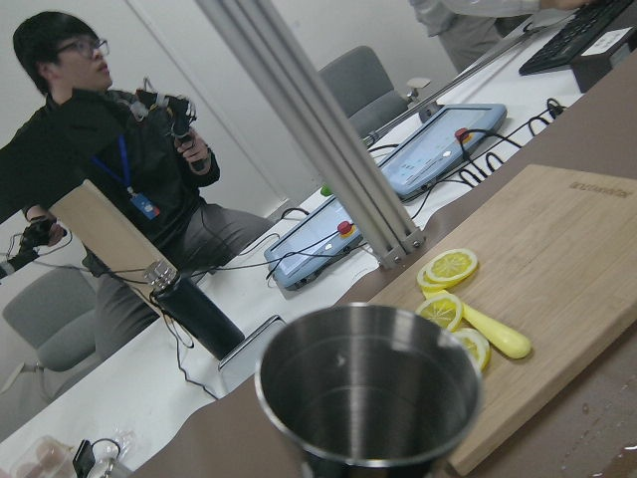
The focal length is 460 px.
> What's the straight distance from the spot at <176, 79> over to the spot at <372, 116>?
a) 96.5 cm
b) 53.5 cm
a) 96.5 cm
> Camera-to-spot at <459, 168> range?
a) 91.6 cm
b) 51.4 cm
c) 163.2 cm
a) 91.6 cm
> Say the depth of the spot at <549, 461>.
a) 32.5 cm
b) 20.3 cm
a) 32.5 cm
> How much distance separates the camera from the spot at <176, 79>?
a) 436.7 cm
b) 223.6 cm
b) 223.6 cm
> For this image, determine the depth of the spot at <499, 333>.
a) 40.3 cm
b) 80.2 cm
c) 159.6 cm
a) 40.3 cm
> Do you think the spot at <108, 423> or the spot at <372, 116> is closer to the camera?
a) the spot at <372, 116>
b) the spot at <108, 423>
b) the spot at <108, 423>
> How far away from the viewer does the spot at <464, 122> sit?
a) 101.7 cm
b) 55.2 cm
a) 101.7 cm
